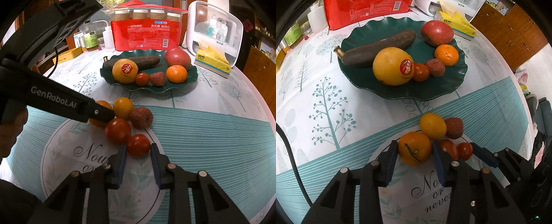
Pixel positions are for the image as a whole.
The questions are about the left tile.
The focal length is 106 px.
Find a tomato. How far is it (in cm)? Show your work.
Pixel: (138, 145)
Opposite edges: (136, 158), (140, 133)
Apparent size = sqrt((140 - 136)**2 + (158 - 133)**2) = 25 px
Real size ~ 2.8 cm
Distance = focal length * real size / apparent size = 106 * 2.8 / 25 = 11.9 cm
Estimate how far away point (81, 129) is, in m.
0.156
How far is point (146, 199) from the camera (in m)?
0.094
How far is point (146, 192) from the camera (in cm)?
10.0
